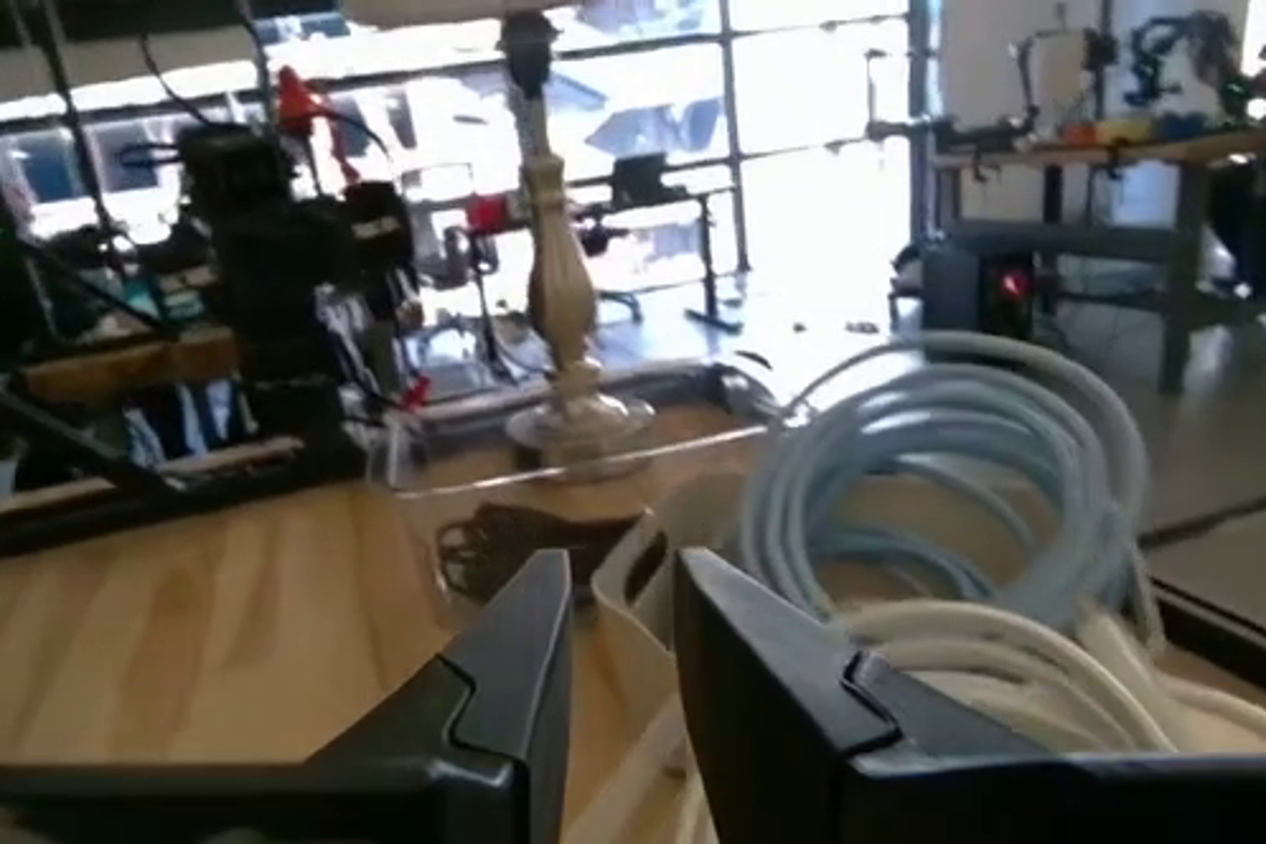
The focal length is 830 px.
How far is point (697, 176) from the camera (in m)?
4.41
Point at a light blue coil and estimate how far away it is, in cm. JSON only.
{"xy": [1030, 420], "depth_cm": 32.0}
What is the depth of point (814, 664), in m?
0.08
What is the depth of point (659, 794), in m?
0.34
